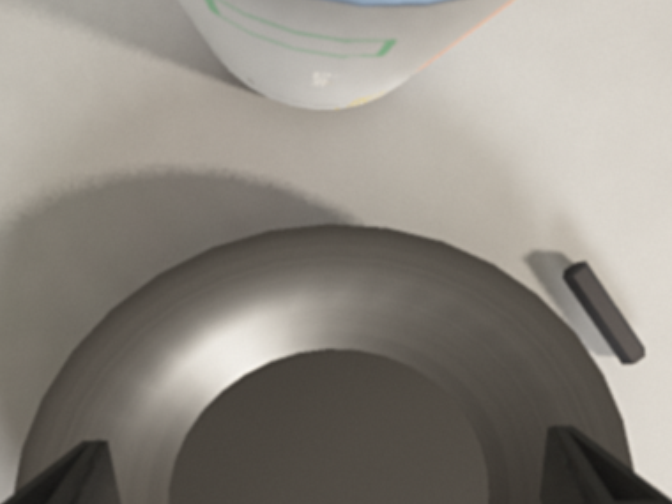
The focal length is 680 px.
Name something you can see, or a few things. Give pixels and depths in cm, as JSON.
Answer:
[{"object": "plate", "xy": [329, 434], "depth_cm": 18.4}]

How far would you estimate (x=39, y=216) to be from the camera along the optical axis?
6.90 inches

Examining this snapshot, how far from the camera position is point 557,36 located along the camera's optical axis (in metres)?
0.18

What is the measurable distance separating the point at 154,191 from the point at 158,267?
2.0 centimetres

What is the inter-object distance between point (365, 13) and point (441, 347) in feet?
0.41

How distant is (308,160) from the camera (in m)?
0.18

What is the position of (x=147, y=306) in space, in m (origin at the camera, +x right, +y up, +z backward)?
(-0.044, -0.013, -0.160)

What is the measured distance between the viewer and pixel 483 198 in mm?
182

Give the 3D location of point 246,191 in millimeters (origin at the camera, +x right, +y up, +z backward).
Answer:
(-23, 16, -178)

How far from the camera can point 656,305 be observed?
0.622ft

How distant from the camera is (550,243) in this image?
0.607ft

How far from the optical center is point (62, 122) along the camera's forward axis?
0.17 metres

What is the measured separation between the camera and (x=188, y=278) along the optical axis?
0.524ft
